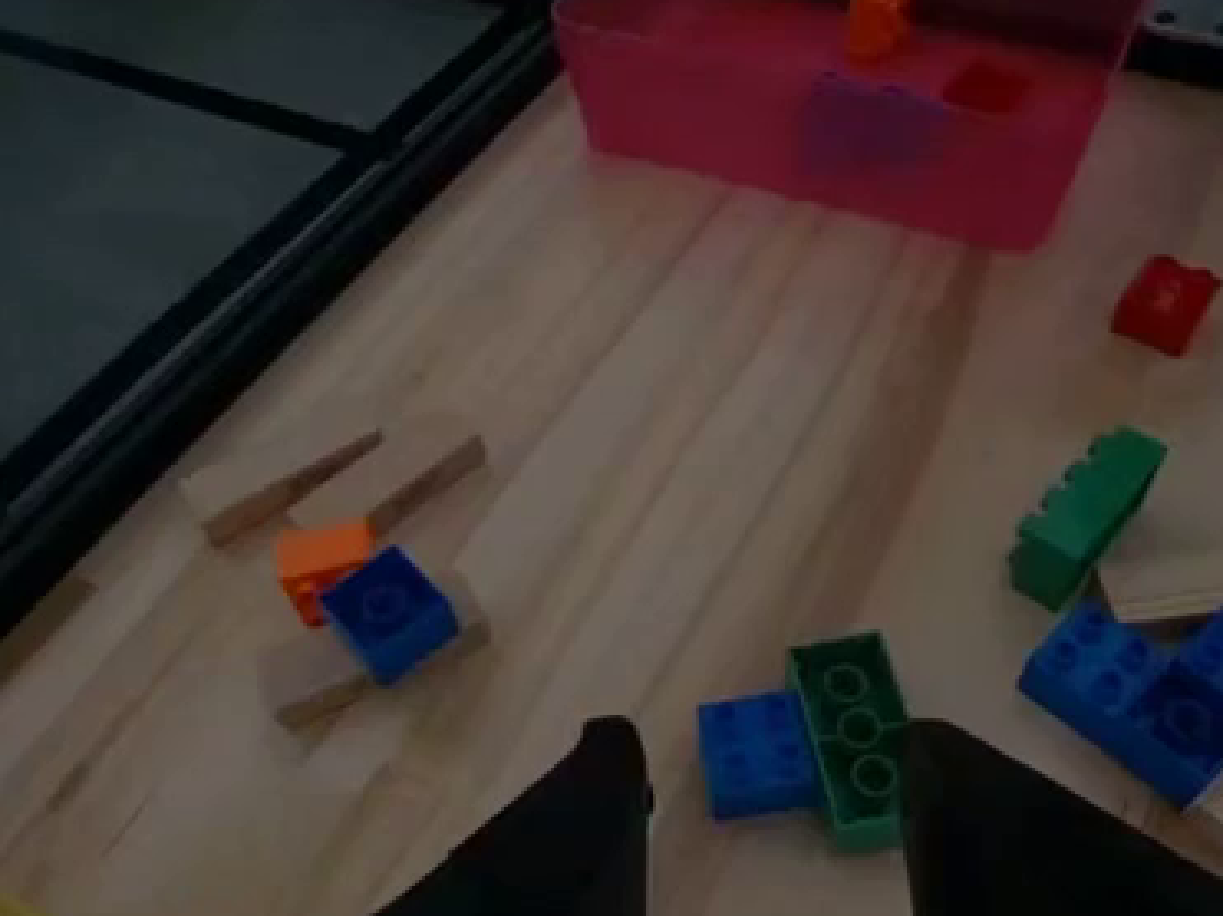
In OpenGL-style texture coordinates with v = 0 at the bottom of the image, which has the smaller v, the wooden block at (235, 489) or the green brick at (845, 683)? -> The green brick
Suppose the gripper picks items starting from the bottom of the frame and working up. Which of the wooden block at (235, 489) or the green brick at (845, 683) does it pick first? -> The green brick
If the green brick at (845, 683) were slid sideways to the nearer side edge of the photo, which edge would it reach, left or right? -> Right
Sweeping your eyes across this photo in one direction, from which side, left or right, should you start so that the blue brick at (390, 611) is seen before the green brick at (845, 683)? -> Left
